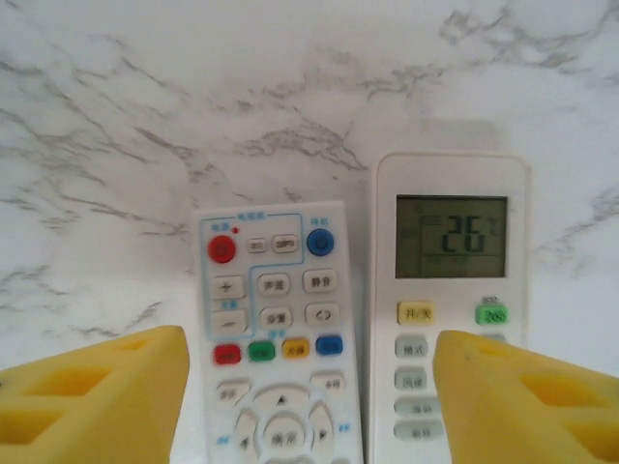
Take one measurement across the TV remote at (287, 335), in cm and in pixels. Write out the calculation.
Physical span ≈ 4.7 cm
Endpoints: (201, 340), (354, 332)
Apparent span = √((354 − 201)² + (340 − 332)²) = 153 px
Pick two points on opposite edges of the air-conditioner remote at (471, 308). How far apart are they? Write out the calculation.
Physical span ≈ 5.3 cm
Endpoints: (370, 307), (529, 309)
Apparent span = √((529 − 370)² + (309 − 307)²) = 159 px
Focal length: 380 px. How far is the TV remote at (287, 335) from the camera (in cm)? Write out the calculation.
Depth = focal length × physical span / apparent span = 380 × 4.7 / 153 = 11.7 cm
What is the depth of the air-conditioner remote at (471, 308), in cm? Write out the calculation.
Depth = focal length × physical span / apparent span = 380 × 5.3 / 159 = 12.7 cm
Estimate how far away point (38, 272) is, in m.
0.127
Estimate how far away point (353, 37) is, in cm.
13.4
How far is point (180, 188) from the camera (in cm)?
13.1
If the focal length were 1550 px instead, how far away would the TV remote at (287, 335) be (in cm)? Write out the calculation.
Depth = focal length × physical span / apparent span = 1550 × 4.7 / 153 = 47.6 cm
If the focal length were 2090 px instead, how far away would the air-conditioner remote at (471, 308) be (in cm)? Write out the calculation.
Depth = focal length × physical span / apparent span = 2090 × 5.3 / 159 = 69.7 cm
